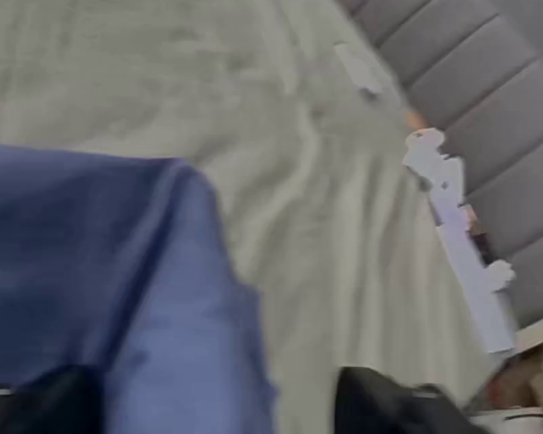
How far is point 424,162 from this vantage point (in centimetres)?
67.6

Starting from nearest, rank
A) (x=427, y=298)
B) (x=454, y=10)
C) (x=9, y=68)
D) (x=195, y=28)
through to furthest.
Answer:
(x=9, y=68) < (x=195, y=28) < (x=427, y=298) < (x=454, y=10)

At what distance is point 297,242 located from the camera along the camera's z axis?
27.7 cm

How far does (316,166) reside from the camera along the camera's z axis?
0.362 metres

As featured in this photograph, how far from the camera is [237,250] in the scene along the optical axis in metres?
0.227

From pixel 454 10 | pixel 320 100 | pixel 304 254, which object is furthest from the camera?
pixel 454 10

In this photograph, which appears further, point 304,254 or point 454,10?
point 454,10

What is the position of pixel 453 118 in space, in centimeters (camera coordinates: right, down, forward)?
(42.9, -22.2, 83.0)

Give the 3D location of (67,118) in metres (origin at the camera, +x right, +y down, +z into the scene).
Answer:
(-0.108, -0.053, 0.183)

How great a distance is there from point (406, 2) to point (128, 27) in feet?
3.056

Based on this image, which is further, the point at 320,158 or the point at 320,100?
the point at 320,100

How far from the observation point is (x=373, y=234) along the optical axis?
375 mm

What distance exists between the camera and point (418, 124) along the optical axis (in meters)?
0.850

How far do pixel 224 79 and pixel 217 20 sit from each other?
11.8 cm

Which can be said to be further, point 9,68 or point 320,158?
point 320,158

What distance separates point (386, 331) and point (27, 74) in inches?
12.37

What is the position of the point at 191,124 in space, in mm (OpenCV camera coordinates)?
(-54, -64, 258)

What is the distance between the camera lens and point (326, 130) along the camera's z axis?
43.2 cm

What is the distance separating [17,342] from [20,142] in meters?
0.095

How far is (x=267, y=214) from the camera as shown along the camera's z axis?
26.8 cm

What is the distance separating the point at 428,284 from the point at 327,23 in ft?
2.122

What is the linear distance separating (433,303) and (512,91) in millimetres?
611

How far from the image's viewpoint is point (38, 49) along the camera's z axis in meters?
0.189
